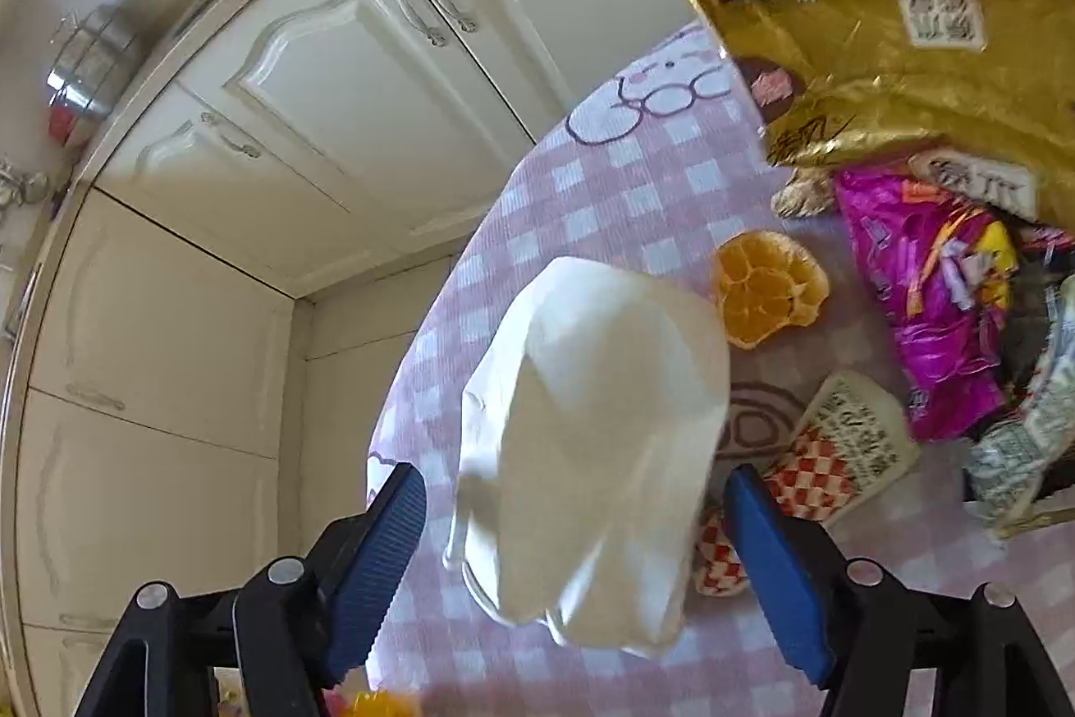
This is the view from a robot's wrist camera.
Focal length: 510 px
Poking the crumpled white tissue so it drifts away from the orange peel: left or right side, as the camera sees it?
right

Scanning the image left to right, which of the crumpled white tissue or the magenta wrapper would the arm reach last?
the magenta wrapper

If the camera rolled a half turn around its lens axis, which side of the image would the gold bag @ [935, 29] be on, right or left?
left

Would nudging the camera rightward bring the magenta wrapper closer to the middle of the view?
yes

